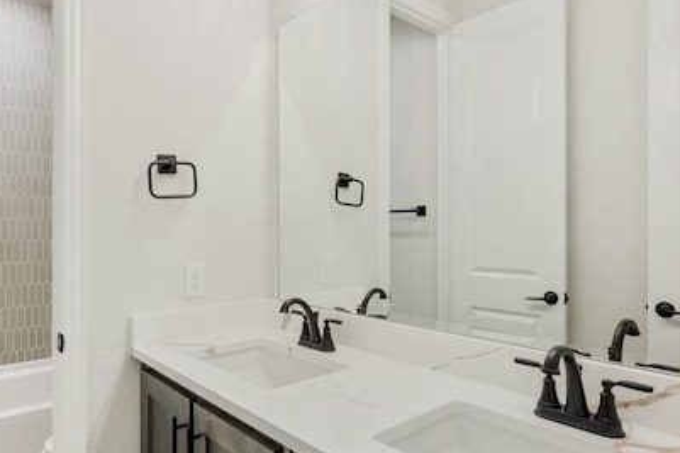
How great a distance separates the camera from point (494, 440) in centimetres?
104

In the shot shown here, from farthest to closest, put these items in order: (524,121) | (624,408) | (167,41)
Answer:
(167,41), (524,121), (624,408)

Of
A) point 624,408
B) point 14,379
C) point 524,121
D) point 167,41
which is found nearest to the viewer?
point 624,408

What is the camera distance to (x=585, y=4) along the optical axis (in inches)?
44.2

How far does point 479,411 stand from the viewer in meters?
1.07

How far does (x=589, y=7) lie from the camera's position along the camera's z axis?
1.12 metres

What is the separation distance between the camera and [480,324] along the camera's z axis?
4.26 feet

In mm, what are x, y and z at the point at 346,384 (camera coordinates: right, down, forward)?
(11, 394, 1198)

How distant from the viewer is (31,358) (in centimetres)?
281

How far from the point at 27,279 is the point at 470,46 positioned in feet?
9.49

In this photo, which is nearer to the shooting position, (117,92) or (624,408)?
(624,408)

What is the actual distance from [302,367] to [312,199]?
63 cm

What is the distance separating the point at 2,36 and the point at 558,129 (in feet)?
10.4

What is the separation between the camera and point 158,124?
1.54m

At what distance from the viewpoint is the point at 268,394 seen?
3.59 ft

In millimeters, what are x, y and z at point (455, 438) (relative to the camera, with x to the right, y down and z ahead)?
(248, 468, 1088)

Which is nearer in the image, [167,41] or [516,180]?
[516,180]

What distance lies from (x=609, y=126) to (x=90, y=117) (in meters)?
1.38

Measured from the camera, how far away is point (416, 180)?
57.6 inches

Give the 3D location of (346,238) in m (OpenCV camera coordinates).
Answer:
(0.02, 0.04, 1.70)

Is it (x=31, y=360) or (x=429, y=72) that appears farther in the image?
(x=31, y=360)

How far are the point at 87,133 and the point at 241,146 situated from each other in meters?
0.57

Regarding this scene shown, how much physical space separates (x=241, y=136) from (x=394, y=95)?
60cm
